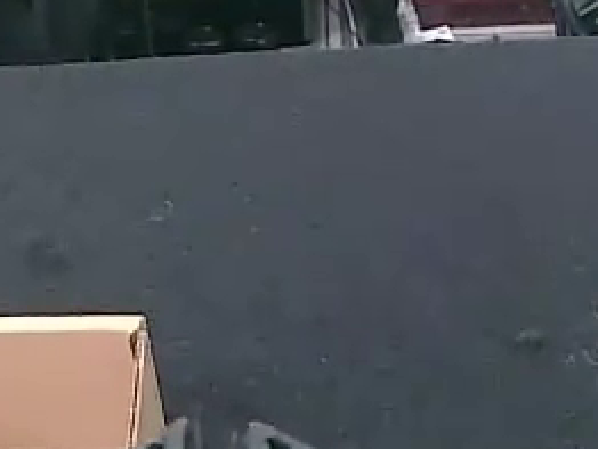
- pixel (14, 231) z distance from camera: 13.5 in
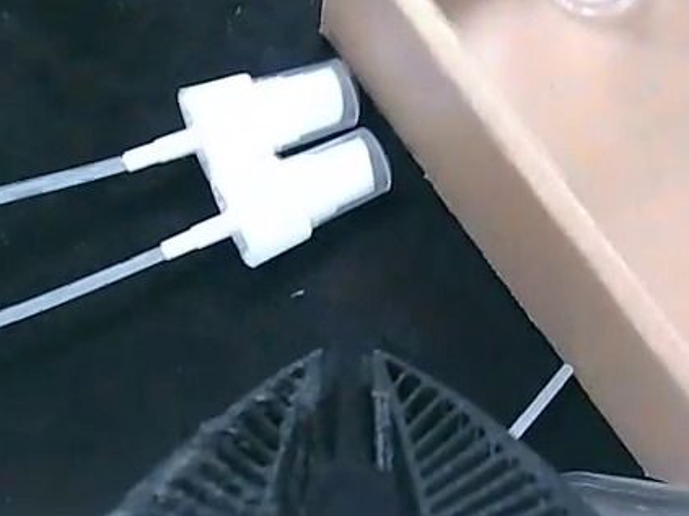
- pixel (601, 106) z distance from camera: 8.4 in
